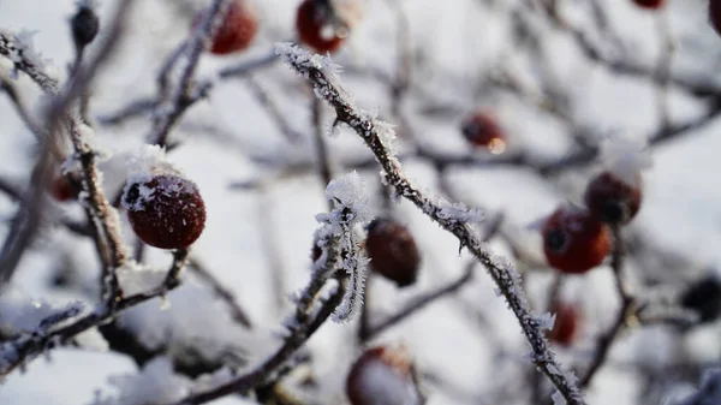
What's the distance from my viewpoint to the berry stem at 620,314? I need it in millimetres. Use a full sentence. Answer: From where the picture was taken, the berry stem at 620,314 is about 215 millimetres away.
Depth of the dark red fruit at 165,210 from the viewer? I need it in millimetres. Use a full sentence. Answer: The dark red fruit at 165,210 sits 167 millimetres from the camera.
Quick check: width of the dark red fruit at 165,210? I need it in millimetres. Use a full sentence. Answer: Edge to edge, the dark red fruit at 165,210 spans 13 millimetres.
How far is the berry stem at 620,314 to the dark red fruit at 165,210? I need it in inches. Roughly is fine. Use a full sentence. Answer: The segment joining the berry stem at 620,314 and the dark red fruit at 165,210 has a length of 4 inches.
